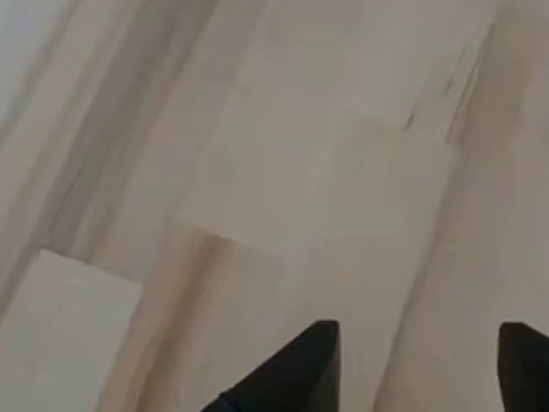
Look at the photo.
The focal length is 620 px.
**Question:** Estimate the distance from the camera to pixel (409, 350). Use cm.
**Answer:** Somewhere near 22.2 cm.

**Question:** What's the range from the camera to pixel (285, 392) (cm)?
**Answer:** The depth is 7.6 cm.

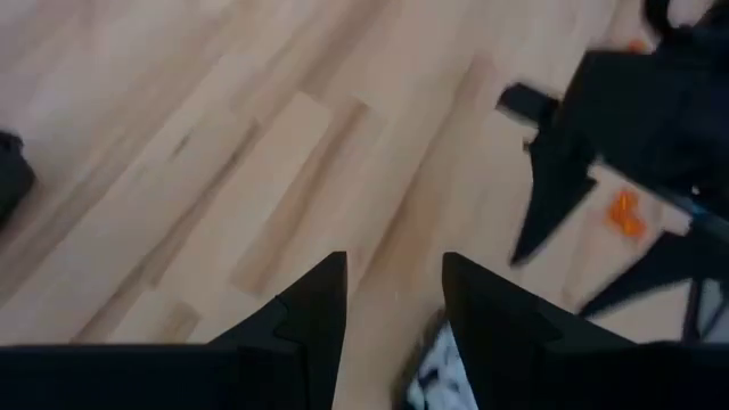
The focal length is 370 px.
**Question:** Estimate the distance from the camera to pixel (698, 321). Use cm.
**Answer:** Somewhere near 39.5 cm.

**Question:** What's the range from the camera to pixel (202, 44) (cm)?
**Answer:** The depth is 32.4 cm.

